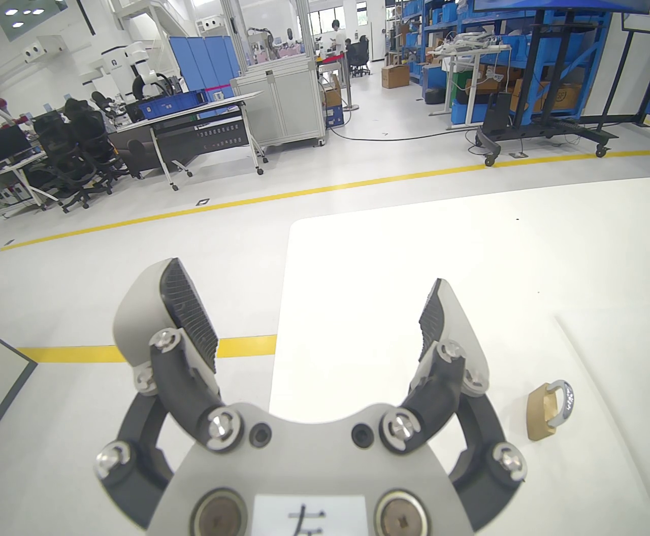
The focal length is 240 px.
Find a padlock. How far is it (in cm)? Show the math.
Pixel: (547, 410)
Edge pixels: (549, 383), (549, 436)
Size in pixels = 436 - 383 = 53 px
Physical size ≈ 4.4 cm
Distance = focal length * physical size / size in pixels = 240 * 4.4 / 53 = 19.9 cm
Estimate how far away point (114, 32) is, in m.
4.285
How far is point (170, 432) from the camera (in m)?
0.859
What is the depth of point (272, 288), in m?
1.393
